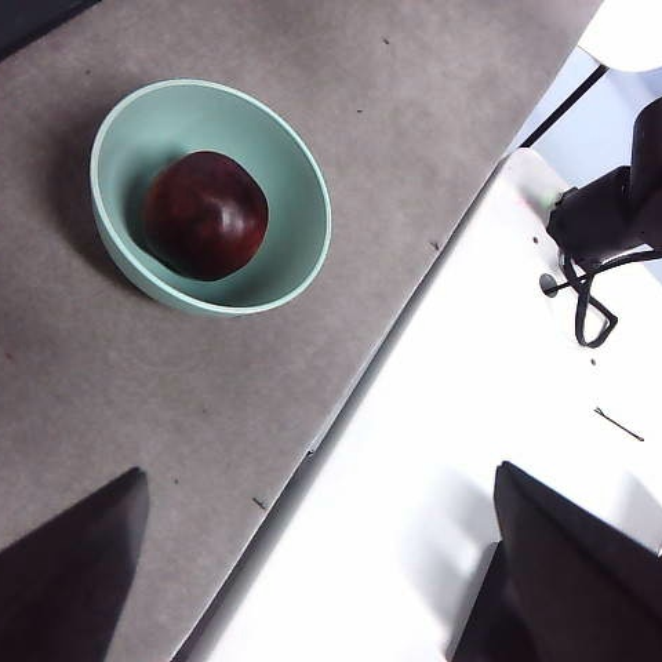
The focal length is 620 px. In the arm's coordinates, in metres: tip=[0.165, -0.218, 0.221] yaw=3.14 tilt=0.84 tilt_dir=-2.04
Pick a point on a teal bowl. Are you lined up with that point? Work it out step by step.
Teal bowl: at (167, 120)
Where the gripper would land, going straight down: (132, 537)
Error right in the image ≈ -0.011 m (measured parallel to the ground, though from here the point appears right of the landing spot)
Error up in the image ≈ 0.202 m
Image right, in the arm's axes = (cos(yaw), sin(yaw)) = (cos(3.14), sin(3.14)) = (-1.000, 0.002)
Image up, in the arm's axes = (-sin(yaw), cos(yaw)) = (-0.002, -1.000)
Move = error right × image right + error up × image up = -0.011 × (-1.000, 0.002) + 0.202 × (-0.002, -1.000) = (0.011, -0.202) m
New position = tip + move = (0.165, -0.218) + (0.011, -0.202) = (0.176, -0.420) m
Distance to move = √(0.011² + (-0.202)²) = 0.202 m
Lined up (within 0.02 m)? 0.202 ≥ 0.02, so no
